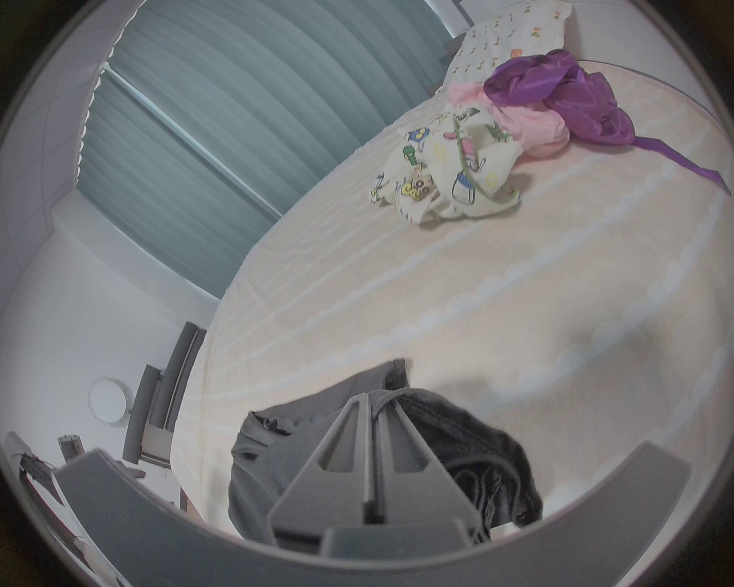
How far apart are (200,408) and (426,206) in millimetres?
775

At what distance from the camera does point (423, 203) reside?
20.0 cm

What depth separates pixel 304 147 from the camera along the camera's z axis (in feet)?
3.77

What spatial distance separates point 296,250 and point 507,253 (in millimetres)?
513

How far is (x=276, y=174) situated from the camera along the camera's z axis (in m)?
1.27

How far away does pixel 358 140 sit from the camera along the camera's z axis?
1142 mm

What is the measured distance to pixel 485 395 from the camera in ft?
0.36

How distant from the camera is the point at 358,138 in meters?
1.13

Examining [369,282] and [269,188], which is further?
[269,188]

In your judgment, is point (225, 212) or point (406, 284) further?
point (225, 212)

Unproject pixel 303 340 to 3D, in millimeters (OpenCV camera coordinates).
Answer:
(-90, 67, 274)

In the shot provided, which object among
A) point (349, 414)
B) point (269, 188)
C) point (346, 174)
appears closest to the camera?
point (349, 414)

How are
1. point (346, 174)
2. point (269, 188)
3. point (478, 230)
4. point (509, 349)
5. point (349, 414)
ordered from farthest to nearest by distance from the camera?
1. point (269, 188)
2. point (346, 174)
3. point (478, 230)
4. point (509, 349)
5. point (349, 414)

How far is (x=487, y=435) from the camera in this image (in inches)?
3.59

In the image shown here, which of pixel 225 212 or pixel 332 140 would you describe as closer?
pixel 332 140

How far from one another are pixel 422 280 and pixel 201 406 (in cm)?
71.2

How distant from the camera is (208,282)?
198.7cm

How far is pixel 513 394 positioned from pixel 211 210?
210.0 centimetres

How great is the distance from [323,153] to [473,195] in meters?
1.43

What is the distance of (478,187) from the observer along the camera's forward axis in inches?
5.69

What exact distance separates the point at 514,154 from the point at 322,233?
41.6 cm

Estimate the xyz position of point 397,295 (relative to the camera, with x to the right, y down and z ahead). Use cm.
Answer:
(3.3, 0.2, 20.7)

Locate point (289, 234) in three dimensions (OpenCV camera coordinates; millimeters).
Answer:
(-293, -225, 710)
